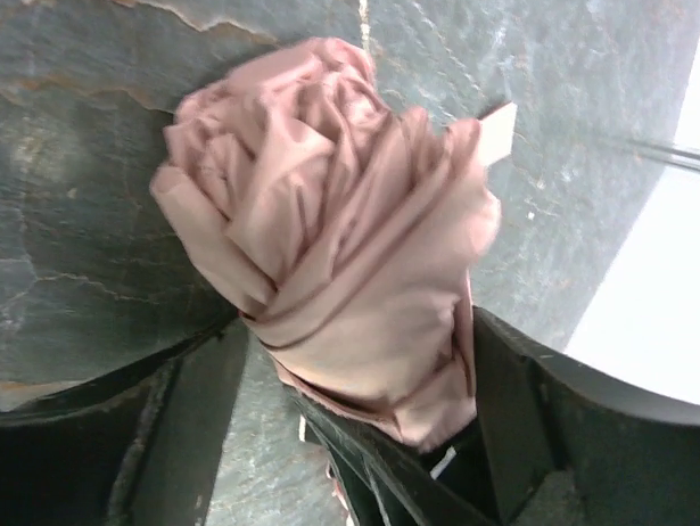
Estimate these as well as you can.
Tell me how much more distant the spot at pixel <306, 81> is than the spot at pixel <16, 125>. 0.9 inches
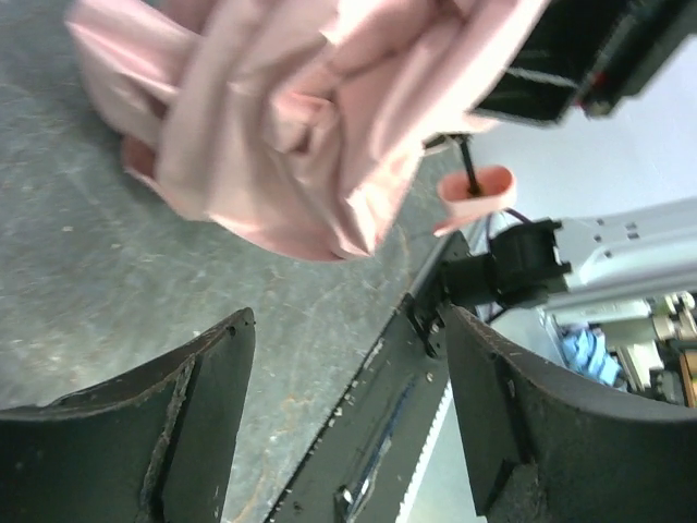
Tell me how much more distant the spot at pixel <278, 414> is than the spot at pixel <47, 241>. 3.4 inches
